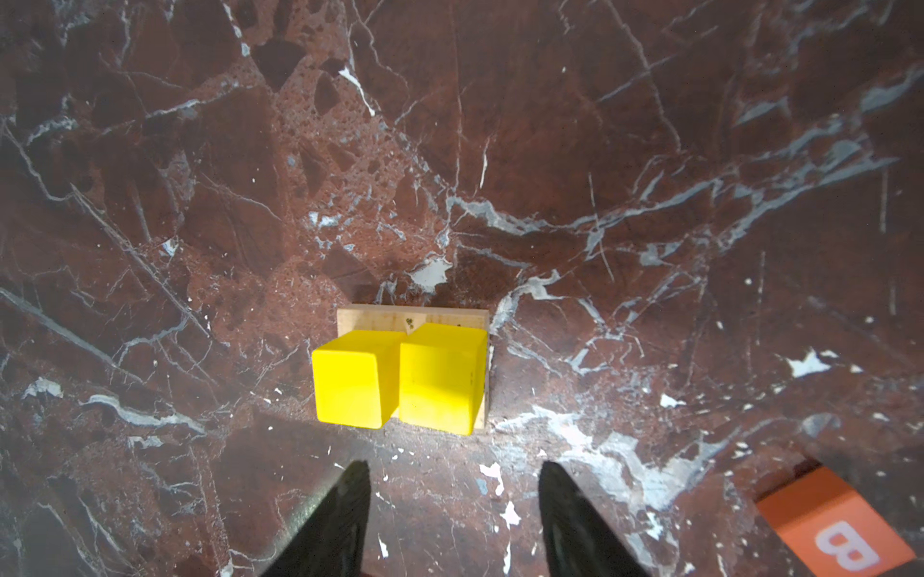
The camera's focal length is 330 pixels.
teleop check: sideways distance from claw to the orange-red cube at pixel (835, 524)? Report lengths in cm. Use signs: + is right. 14
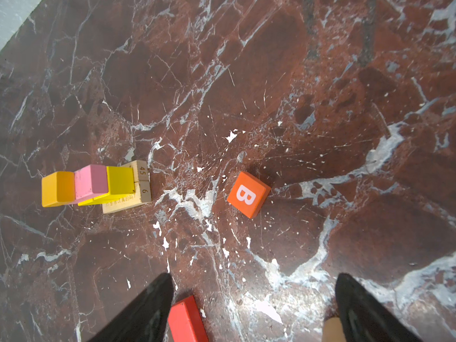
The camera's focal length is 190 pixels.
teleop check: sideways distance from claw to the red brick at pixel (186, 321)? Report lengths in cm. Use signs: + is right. -6
